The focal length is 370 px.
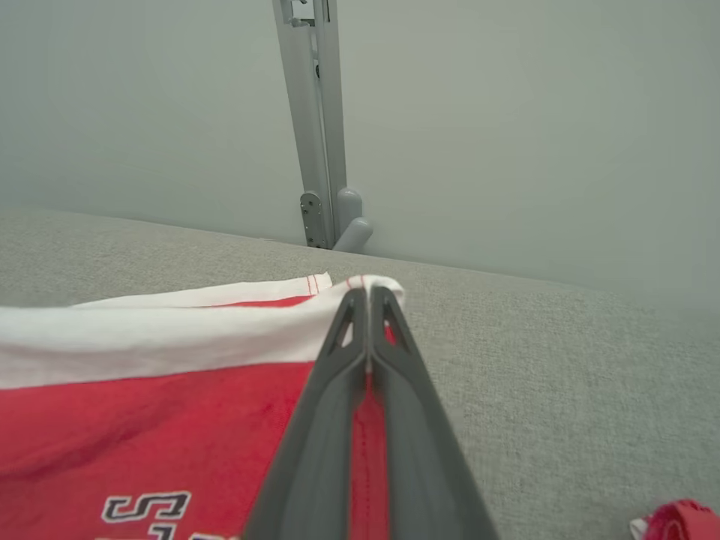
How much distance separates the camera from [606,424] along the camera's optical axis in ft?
0.658

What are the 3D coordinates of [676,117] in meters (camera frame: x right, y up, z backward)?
(0.356, 0.172, -0.406)

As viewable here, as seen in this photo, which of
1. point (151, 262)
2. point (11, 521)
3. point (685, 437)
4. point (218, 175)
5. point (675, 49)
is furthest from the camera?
point (218, 175)

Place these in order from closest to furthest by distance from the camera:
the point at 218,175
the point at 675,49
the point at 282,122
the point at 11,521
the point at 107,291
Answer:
the point at 11,521 < the point at 107,291 < the point at 675,49 < the point at 282,122 < the point at 218,175

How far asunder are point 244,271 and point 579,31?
1.367ft

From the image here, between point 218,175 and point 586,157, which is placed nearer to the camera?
point 586,157

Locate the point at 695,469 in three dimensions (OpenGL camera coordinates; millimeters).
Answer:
(173, -103, -184)

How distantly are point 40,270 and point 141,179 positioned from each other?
17.29 inches

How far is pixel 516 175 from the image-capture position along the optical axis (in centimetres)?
50.1

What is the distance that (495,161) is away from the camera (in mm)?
498

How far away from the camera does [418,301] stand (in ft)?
0.885

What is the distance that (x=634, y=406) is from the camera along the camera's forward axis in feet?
0.691

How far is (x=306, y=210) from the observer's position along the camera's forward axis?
62.5 cm

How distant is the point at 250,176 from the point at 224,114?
102 mm

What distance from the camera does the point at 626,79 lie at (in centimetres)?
39.6

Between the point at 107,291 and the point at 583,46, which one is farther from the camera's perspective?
the point at 583,46

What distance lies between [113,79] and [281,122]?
27.1cm

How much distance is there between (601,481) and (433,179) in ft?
1.416

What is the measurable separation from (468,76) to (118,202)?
0.682m

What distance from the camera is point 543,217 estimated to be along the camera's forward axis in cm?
53.3

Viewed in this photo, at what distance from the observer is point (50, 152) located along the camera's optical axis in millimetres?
674

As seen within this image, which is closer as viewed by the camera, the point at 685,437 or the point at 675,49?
the point at 685,437

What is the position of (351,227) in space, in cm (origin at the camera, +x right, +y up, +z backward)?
(-1.5, 7.2, -63.3)
